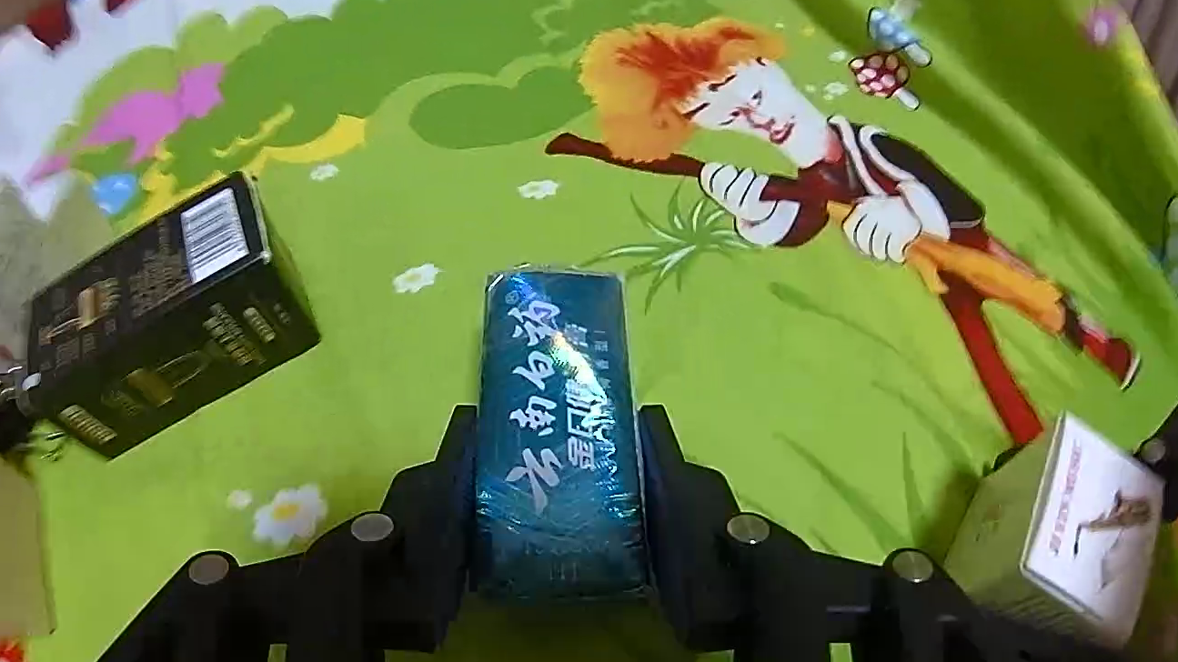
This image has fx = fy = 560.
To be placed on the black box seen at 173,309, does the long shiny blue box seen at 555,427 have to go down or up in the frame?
up
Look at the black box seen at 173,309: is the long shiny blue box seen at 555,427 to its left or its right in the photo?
right
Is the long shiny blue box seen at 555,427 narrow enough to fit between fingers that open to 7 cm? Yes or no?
yes
